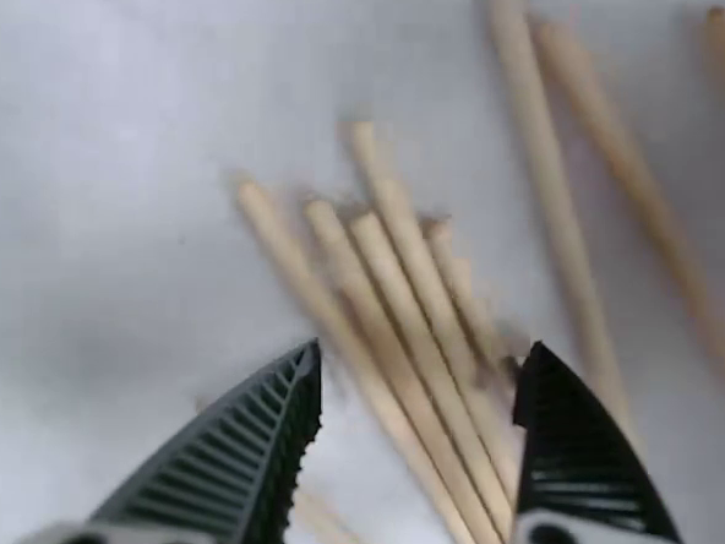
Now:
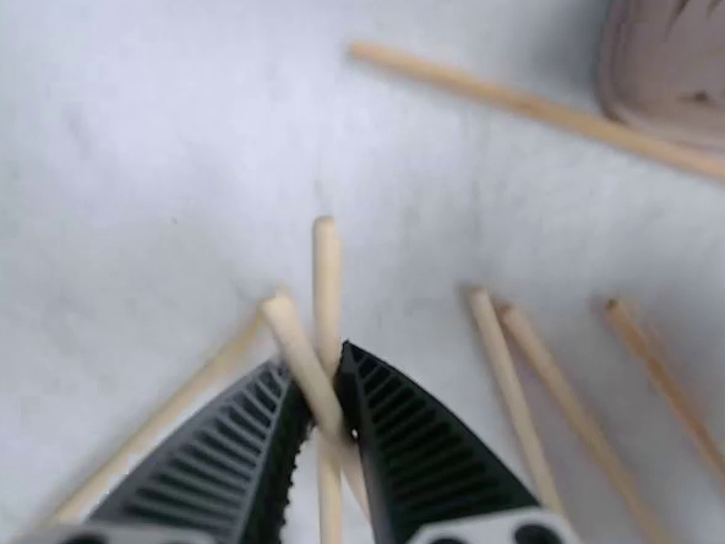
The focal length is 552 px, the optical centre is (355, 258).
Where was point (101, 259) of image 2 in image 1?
out of view
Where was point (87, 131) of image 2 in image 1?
out of view
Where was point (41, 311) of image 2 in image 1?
out of view
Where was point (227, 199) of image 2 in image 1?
out of view
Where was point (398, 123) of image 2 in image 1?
out of view
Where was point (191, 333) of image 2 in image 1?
[55, 88]
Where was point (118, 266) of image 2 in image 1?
out of view
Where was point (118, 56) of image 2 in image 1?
out of view
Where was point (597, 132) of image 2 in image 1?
out of view
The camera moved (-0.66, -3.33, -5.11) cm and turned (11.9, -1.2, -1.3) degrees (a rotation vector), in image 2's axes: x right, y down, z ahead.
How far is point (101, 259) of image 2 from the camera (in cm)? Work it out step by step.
Match in image 1: out of view, so can't triangulate
Depth by eye ≈ 16.1 cm
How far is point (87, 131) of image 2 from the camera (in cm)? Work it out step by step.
Match in image 1: out of view, so can't triangulate
Depth by eye ≈ 15.5 cm
